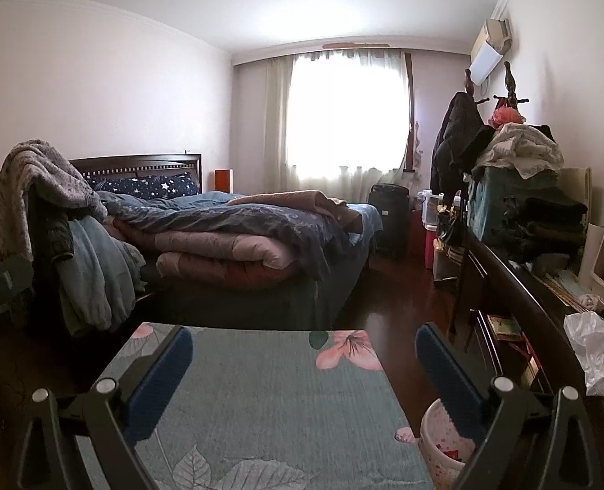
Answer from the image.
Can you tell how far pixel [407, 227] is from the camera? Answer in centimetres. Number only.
284
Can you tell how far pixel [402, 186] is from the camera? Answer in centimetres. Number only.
301
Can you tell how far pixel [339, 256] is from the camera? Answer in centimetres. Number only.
115
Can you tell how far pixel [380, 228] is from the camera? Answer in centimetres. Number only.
235
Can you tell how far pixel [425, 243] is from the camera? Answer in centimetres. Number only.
271
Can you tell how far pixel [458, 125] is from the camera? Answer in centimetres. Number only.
138
